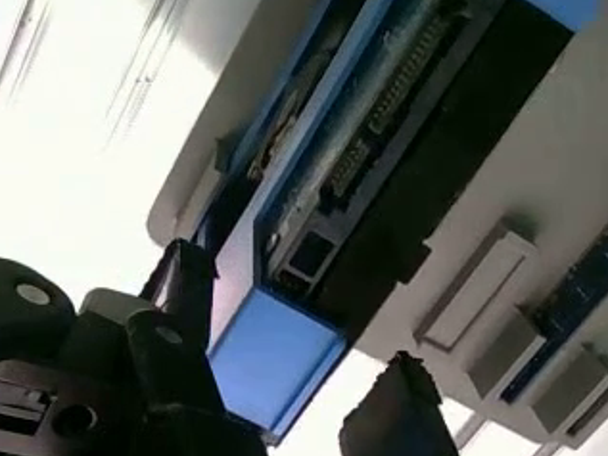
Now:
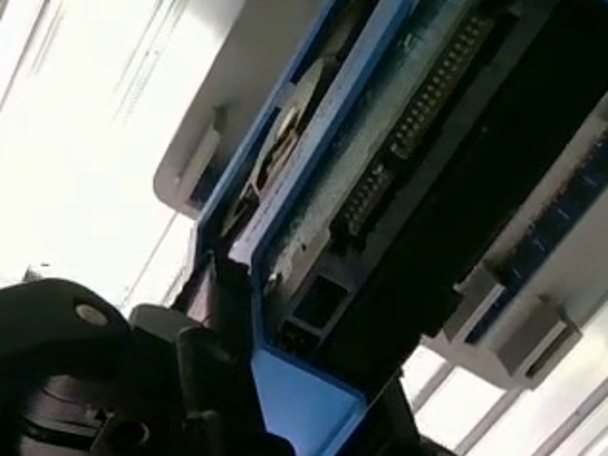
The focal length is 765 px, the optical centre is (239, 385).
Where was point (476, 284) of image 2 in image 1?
[510, 331]
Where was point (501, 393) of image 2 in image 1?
[538, 447]
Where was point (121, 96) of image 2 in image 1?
[110, 131]
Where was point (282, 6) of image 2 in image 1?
[291, 26]
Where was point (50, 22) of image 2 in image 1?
[26, 49]
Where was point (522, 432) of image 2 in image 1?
out of view
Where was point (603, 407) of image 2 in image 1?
out of view
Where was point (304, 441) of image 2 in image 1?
out of view
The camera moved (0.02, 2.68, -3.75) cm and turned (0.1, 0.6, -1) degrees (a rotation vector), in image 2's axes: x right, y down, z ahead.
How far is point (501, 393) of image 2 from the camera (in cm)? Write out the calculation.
Same point in image 1: (538, 447)
Lens distortion: small
Without the rotation = (538, 447) rotated by (-0.1, -0.6, 1) degrees = (528, 453)
Disparity in y = 453 - 393 = 60 px
Pixels from centre = 453 - 385 = 68 px
Depth = (focal length × move down - pixels from centre × move ahead) / disparity = (765 × 2.68 - 68 × (-3.75)) / 60 = (2050.2 - (-255)) / 60 = 2305.2 / 60 = 38.4 cm
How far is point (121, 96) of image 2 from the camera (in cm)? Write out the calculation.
Same point in image 1: (110, 131)
Lens distortion: small
Without the rotation = (110, 131) rotated by (-0.1, -0.6, 1) degrees = (106, 130)
Disparity in y = 130 - 96 = 34 px
Pixels from centre = 130 - 385 = -255 px
Depth = (focal length × move down - pixels from centre × move ahead) / disparity = (765 × 2.68 - (-255) × (-3.75)) / 34 = (2050.2 - 956.25) / 34 = 1093.95 / 34 = 32.2 cm
